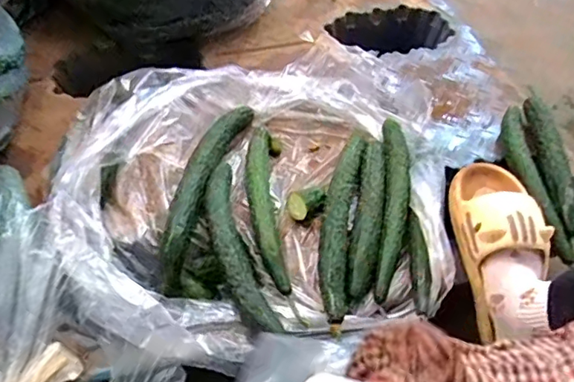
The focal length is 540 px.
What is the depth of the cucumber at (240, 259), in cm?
64.9
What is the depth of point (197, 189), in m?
0.697
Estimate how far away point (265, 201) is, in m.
0.682
